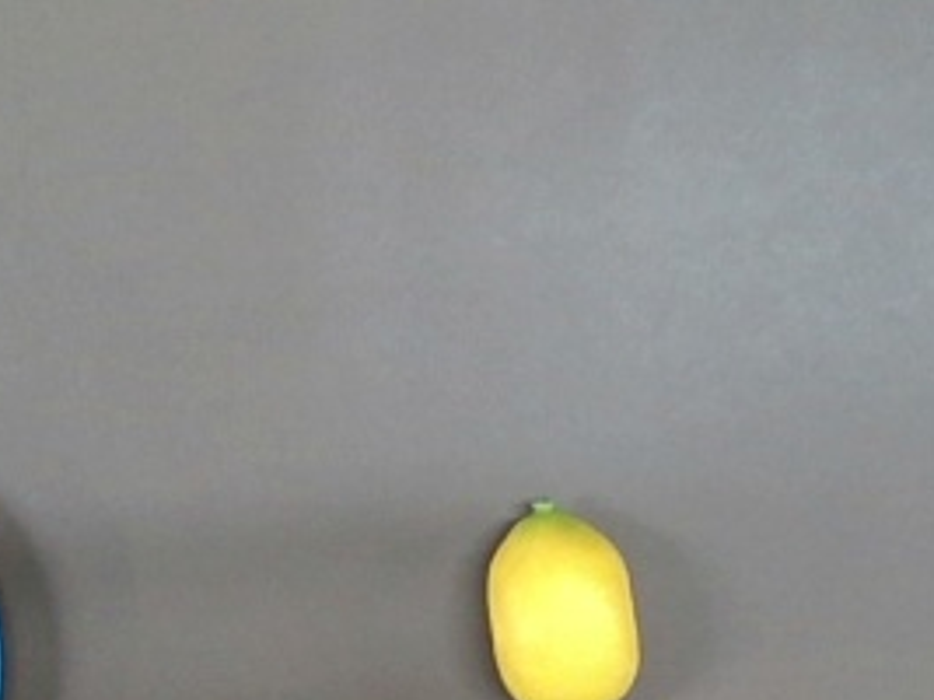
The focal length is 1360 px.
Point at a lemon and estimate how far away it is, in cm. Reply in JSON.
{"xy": [557, 593], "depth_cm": 52.6}
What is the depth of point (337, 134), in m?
0.557
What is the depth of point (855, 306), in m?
0.561
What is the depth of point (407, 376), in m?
0.571
